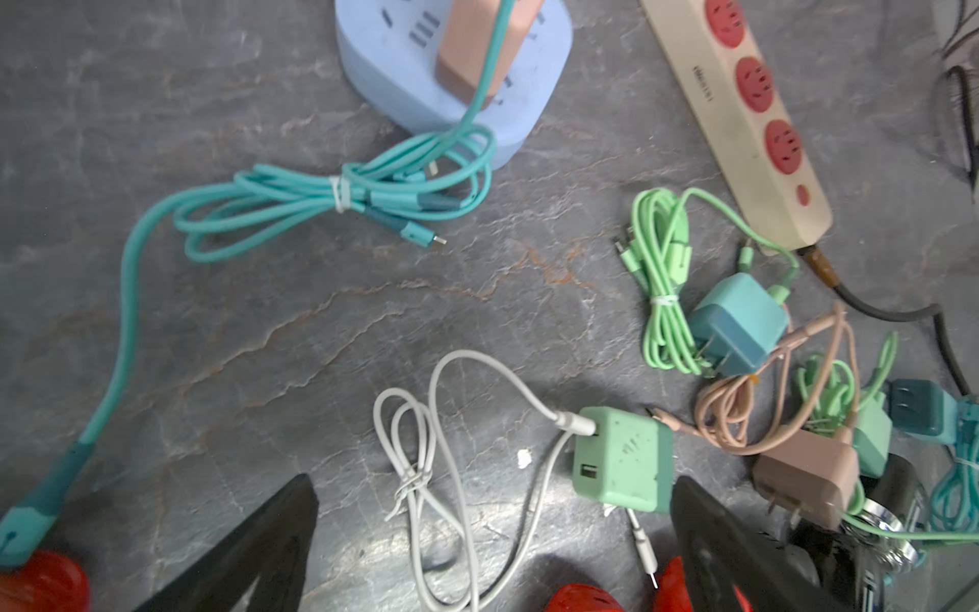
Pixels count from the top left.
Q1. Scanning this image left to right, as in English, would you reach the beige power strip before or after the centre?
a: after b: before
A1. a

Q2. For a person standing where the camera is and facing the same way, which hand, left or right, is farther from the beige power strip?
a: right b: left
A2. b

